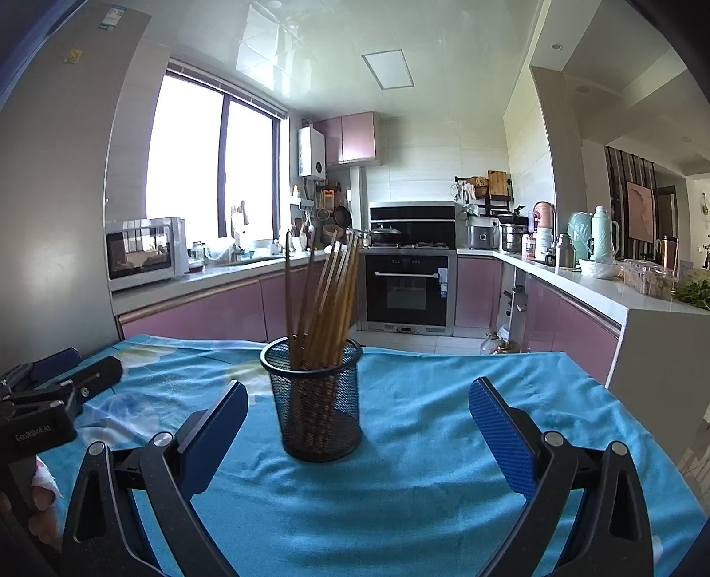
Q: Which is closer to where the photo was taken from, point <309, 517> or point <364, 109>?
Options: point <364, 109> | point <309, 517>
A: point <309, 517>
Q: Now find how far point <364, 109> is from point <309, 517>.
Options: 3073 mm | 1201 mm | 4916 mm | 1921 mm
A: 3073 mm
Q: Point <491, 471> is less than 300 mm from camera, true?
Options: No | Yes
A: Yes
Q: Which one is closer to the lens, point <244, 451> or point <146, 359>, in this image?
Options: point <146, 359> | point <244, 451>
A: point <244, 451>
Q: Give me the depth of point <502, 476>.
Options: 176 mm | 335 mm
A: 176 mm
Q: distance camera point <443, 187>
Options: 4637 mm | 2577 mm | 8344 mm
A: 2577 mm
